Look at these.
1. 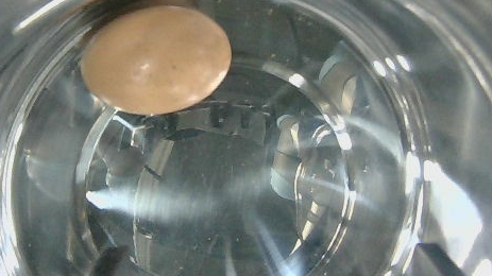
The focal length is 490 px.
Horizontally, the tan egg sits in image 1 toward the left.
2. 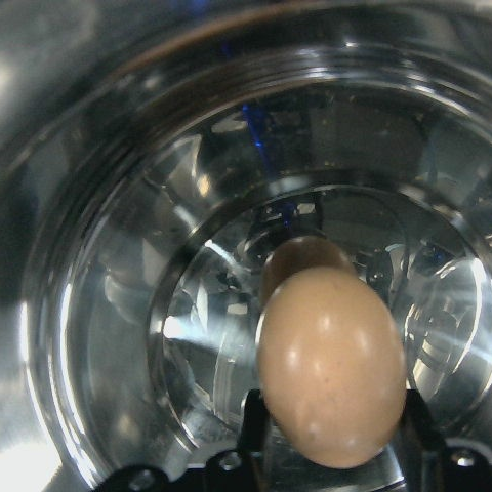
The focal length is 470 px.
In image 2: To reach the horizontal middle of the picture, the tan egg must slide left.
